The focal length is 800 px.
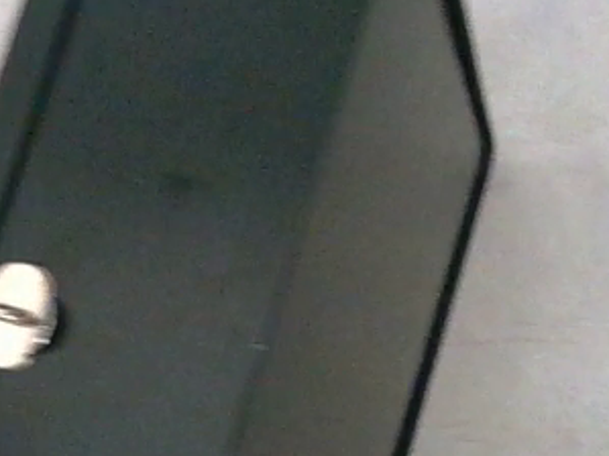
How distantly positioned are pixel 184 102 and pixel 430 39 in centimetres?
7.4

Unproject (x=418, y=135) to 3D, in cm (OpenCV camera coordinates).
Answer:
(3.0, -2.4, 22.2)

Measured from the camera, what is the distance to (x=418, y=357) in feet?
0.969

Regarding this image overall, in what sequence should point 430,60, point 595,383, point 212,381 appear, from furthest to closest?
point 595,383
point 430,60
point 212,381

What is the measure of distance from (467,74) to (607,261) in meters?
0.095

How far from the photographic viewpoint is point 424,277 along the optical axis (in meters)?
0.275

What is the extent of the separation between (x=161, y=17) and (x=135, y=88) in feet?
0.056

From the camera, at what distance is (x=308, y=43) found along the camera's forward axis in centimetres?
16.4

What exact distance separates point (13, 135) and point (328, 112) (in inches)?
2.88

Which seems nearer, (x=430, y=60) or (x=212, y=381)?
(x=212, y=381)

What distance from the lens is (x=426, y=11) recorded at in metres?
0.202

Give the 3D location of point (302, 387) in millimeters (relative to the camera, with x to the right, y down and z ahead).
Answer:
(-1, 35, 175)

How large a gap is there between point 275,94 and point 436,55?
7.2 centimetres

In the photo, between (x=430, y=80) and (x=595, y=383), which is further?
(x=595, y=383)

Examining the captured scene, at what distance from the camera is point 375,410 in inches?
9.86

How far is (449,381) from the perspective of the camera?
30.8 cm

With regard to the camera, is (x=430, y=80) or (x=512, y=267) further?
(x=512, y=267)

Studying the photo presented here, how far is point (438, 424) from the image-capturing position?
0.997 ft

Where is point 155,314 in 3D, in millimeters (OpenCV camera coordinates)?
(-29, 17, 156)

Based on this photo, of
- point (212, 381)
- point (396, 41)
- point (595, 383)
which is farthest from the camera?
point (595, 383)

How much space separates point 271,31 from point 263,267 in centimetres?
5.0

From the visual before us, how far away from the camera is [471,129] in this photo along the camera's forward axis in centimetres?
29.1

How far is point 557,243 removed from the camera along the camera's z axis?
0.312m
